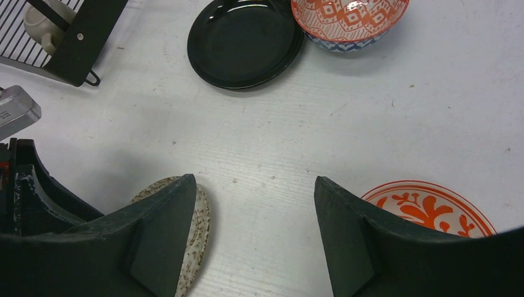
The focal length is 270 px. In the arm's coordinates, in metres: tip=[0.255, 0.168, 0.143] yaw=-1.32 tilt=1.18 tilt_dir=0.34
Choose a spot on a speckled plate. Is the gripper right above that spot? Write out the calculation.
Speckled plate: at (199, 230)
Going straight down, the gripper lands at: (286, 203)
Gap right in the image ≈ -0.094 m
Gap up in the image ≈ -0.027 m
Image right, in the arm's axes = (cos(yaw), sin(yaw)) = (cos(-1.32), sin(-1.32)) = (0.248, -0.969)
Image up, in the arm's axes = (-sin(yaw), cos(yaw)) = (0.969, 0.248)
Move = gap right × image right + gap up × image up = -0.094 × (0.248, -0.969) + (-0.027) × (0.969, 0.248) = (-0.049, 0.084) m
New position = tip + move = (0.255, 0.168) + (-0.049, 0.084) = (0.206, 0.252) m
Length of the move = √((-0.049)² + 0.084²) = 0.097 m
Lined up (within 0.02 m)? 0.097 ≥ 0.02, so no
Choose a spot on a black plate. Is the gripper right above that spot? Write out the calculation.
Black plate: at (246, 34)
Going straight down, the gripper lands at: (286, 203)
Gap right in the image ≈ -0.045 m
Gap up in the image ≈ 0.216 m
Image right, in the arm's axes = (cos(yaw), sin(yaw)) = (cos(-1.32), sin(-1.32)) = (0.248, -0.969)
Image up, in the arm's axes = (-sin(yaw), cos(yaw)) = (0.969, 0.248)
Move = gap right × image right + gap up × image up = -0.045 × (0.248, -0.969) + 0.216 × (0.969, 0.248) = (0.198, 0.097) m
New position = tip + move = (0.255, 0.168) + (0.198, 0.097) = (0.453, 0.265) m
Length of the move = √(0.198² + 0.097²) = 0.220 m
Lined up (within 0.02 m)? 0.220 ≥ 0.02, so no
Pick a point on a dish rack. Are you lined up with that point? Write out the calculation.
Dish rack: at (66, 66)
Going straight down, the gripper lands at: (286, 203)
Gap right in the image ≈ -0.265 m
Gap up in the image ≈ 0.170 m
Image right, in the arm's axes = (cos(yaw), sin(yaw)) = (cos(-1.32), sin(-1.32)) = (0.248, -0.969)
Image up, in the arm's axes = (-sin(yaw), cos(yaw)) = (0.969, 0.248)
Move = gap right × image right + gap up × image up = -0.265 × (0.248, -0.969) + 0.170 × (0.969, 0.248) = (0.099, 0.299) m
New position = tip + move = (0.255, 0.168) + (0.099, 0.299) = (0.354, 0.467) m
Length of the move = √(0.099² + 0.299²) = 0.315 m
Lined up (within 0.02 m)? 0.315 ≥ 0.02, so no
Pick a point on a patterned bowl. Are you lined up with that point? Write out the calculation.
Patterned bowl: at (344, 25)
Going straight down, the gripper lands at: (286, 203)
Gap right in the image ≈ 0.077 m
Gap up in the image ≈ 0.207 m
Image right, in the arm's axes = (cos(yaw), sin(yaw)) = (cos(-1.32), sin(-1.32)) = (0.248, -0.969)
Image up, in the arm's axes = (-sin(yaw), cos(yaw)) = (0.969, 0.248)
Move = gap right × image right + gap up × image up = 0.077 × (0.248, -0.969) + 0.207 × (0.969, 0.248) = (0.220, -0.023) m
New position = tip + move = (0.255, 0.168) + (0.220, -0.023) = (0.475, 0.145) m
Length of the move = √(0.220² + (-0.023)²) = 0.221 m
Lined up (within 0.02 m)? 0.221 ≥ 0.02, so no
